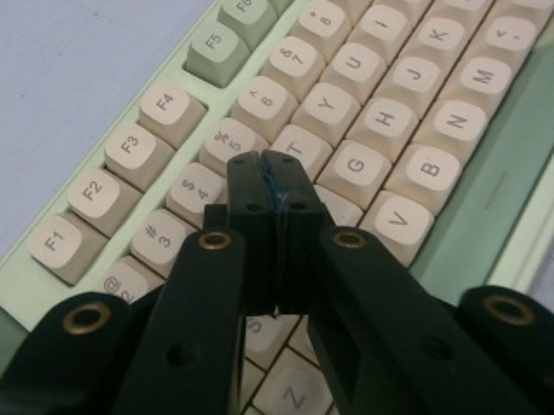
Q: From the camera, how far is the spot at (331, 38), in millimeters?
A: 133
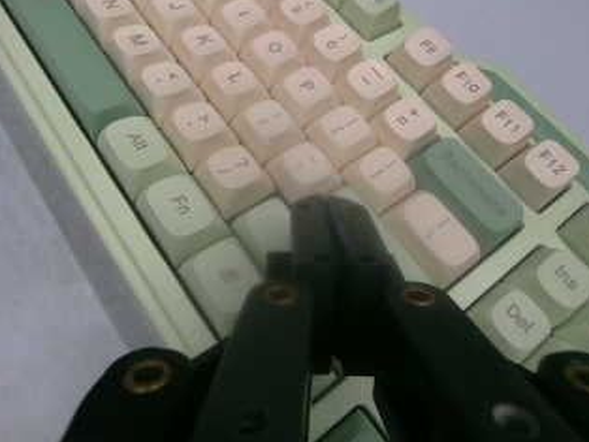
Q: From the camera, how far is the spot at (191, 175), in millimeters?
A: 117
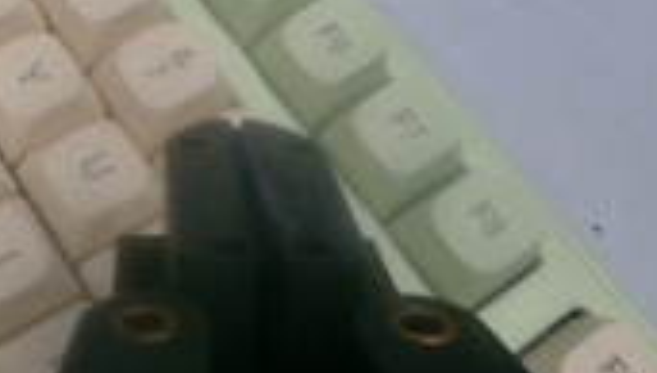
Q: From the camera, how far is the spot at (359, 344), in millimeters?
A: 74
